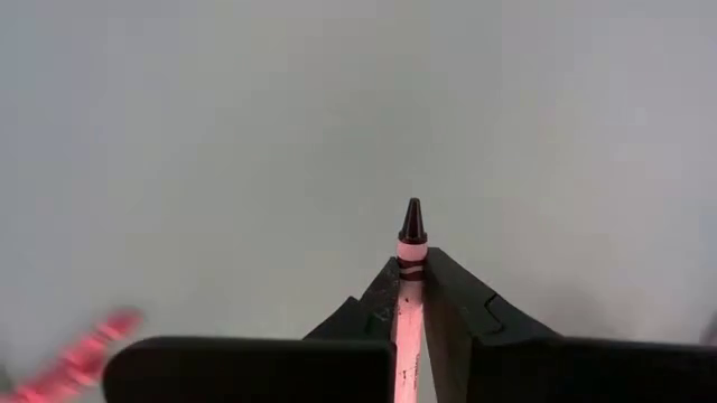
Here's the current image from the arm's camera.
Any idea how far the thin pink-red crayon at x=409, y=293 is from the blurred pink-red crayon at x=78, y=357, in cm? 20.1cm
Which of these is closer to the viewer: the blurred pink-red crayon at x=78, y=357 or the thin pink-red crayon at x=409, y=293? the thin pink-red crayon
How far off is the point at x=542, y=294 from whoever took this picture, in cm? 22.2cm
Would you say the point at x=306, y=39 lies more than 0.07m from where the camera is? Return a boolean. true
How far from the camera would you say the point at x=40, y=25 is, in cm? 14.8cm
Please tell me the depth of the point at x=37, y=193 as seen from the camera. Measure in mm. 168mm
